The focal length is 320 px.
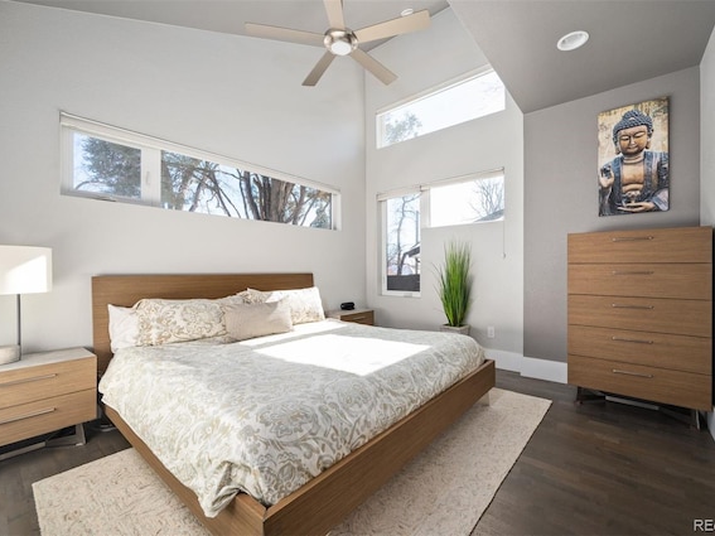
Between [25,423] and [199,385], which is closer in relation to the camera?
[199,385]

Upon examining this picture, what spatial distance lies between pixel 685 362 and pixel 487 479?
1647 mm

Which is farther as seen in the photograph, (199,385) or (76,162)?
(76,162)

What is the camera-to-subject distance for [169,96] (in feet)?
9.61

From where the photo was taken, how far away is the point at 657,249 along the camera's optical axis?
216cm

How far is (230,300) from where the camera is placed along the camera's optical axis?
2.95 metres

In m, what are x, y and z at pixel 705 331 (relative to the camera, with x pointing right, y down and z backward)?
(2.27, 0.41, -1.99)

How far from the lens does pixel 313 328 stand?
3.01 metres

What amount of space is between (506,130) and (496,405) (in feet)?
9.07

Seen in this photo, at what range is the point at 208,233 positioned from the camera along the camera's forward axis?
3171 mm

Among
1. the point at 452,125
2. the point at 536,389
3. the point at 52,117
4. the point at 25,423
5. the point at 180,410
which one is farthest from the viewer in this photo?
the point at 452,125

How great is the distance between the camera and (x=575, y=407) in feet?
7.98

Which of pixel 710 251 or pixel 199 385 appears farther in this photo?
pixel 710 251

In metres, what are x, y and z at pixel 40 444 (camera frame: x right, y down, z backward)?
(-1.95, 1.09, -2.10)

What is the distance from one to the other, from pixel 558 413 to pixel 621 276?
1.12 metres

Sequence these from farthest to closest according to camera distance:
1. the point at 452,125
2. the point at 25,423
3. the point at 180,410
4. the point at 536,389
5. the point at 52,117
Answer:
the point at 452,125 → the point at 536,389 → the point at 52,117 → the point at 25,423 → the point at 180,410

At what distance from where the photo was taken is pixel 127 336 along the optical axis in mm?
2401

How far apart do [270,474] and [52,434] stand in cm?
217

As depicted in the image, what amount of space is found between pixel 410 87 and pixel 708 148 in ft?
10.4

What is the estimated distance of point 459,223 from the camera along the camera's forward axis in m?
3.83

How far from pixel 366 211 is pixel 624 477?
393 centimetres

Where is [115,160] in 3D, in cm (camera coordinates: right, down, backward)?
(-195, -87, -271)

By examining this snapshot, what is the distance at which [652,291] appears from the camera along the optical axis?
2.18 metres
